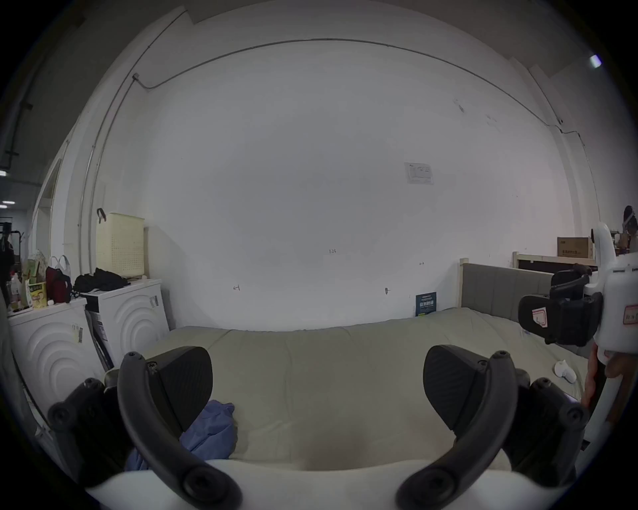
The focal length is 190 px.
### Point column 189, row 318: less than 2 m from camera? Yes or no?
Yes

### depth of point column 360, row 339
Approximately 0.895 m

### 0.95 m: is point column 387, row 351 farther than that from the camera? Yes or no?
No

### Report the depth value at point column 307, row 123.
Approximately 1.116 m

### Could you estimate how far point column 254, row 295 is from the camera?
Approximately 1.146 m

